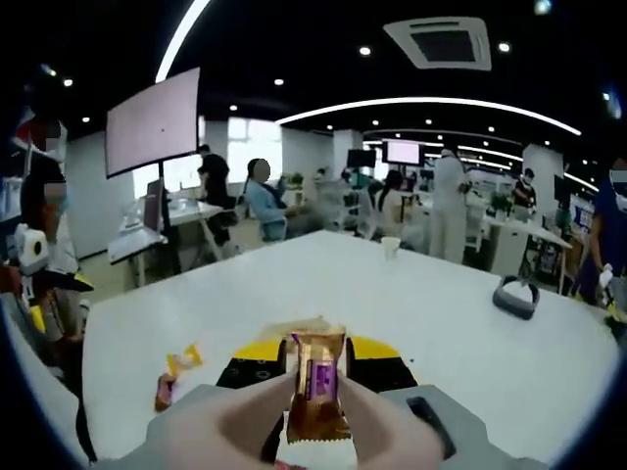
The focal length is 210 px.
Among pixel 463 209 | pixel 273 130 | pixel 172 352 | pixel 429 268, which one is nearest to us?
pixel 172 352

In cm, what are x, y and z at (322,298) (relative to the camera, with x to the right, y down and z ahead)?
(1.5, 15.1, 55.1)

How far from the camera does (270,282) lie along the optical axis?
62.8cm

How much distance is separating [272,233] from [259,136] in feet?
13.034

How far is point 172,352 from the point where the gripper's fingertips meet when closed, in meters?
0.403

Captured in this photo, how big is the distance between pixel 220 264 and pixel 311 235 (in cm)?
52.3

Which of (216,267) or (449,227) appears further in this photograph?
(449,227)

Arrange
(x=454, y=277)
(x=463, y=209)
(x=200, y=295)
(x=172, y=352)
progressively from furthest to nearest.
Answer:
1. (x=463, y=209)
2. (x=454, y=277)
3. (x=200, y=295)
4. (x=172, y=352)

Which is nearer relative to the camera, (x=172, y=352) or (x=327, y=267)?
(x=172, y=352)

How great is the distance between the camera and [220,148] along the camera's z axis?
13.653ft

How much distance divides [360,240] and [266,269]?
1.703 feet

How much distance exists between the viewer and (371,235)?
225.4 cm

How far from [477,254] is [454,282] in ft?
7.384

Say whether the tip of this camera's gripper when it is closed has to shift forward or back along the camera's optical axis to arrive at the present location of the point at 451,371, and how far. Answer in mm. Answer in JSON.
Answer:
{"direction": "forward", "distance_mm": 149}

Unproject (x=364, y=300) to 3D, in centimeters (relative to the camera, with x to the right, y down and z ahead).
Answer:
(13.0, 15.6, 53.8)

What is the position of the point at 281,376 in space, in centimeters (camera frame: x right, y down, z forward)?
(-1.4, 5.4, 7.1)

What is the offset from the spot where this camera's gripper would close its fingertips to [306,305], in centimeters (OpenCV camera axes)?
(-4.0, 10.7, 38.8)

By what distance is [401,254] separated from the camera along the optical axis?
860mm

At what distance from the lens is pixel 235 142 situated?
4364mm

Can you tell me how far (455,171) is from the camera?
5.310 ft

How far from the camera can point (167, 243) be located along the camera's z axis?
0.704m

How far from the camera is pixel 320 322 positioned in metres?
0.446

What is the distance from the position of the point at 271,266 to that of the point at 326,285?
22.8 centimetres

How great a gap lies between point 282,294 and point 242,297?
115 mm

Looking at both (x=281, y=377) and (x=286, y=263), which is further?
(x=286, y=263)

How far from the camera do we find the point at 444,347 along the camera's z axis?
344mm

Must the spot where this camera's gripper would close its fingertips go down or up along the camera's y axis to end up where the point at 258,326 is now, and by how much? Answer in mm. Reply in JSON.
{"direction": "down", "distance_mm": 136}
